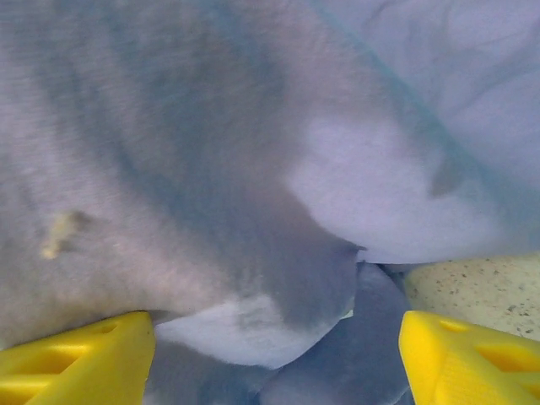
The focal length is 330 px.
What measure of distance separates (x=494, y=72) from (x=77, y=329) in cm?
39.8

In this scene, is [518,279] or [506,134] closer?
[518,279]

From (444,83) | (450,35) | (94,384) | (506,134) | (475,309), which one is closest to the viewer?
(94,384)

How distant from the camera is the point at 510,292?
229 millimetres

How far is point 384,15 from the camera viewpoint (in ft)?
1.239

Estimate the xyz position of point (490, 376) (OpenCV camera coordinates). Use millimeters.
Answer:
(40, 31, 59)

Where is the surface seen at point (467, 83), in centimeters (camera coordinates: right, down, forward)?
(19.3, -12.0, 32.0)

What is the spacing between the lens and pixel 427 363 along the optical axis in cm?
7.8

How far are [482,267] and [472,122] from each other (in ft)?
0.452

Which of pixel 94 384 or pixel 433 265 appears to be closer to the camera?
pixel 94 384

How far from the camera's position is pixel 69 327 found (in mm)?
80

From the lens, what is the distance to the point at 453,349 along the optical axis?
67 millimetres

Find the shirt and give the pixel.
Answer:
(211, 194)

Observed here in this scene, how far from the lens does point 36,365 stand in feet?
0.227

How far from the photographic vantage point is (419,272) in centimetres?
24.0

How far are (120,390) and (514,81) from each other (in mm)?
398

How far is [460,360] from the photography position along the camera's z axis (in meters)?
0.065

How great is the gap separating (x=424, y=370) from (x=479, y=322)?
0.592ft
